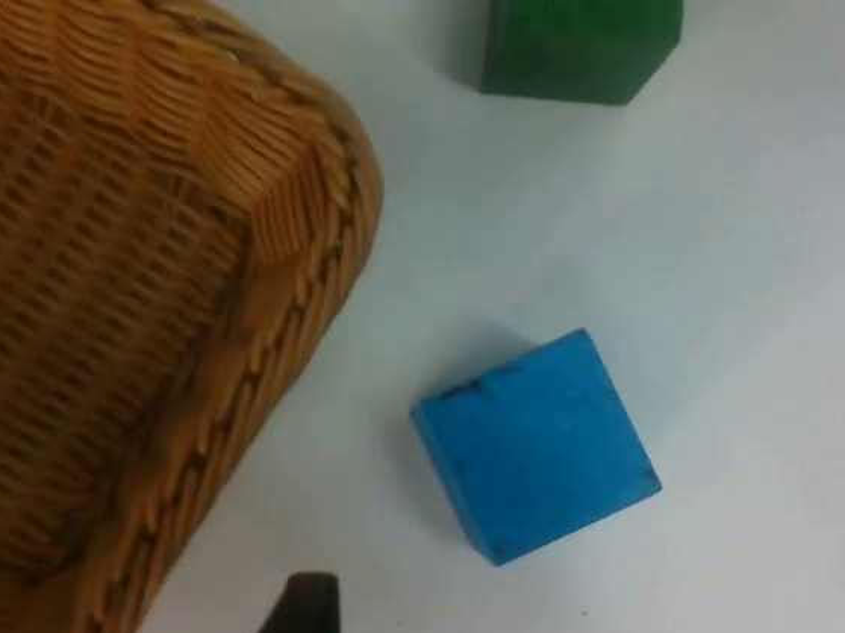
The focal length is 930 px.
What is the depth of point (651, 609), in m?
0.294
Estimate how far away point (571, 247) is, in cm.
30.3
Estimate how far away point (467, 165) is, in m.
0.305
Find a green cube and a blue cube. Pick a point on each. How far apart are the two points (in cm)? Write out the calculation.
Green cube: pixel (580, 46), depth ~ 26.6 cm
Blue cube: pixel (535, 445), depth ~ 24.8 cm
Offset across the image ~ 11.4 cm
Depth offset = 26.6 - 24.8 = 1.8 cm
Total distance = sqrt(offset across the image**2 + depth offset**2) = sqrt(11.4**2 + 1.8**2) = 11.5 cm
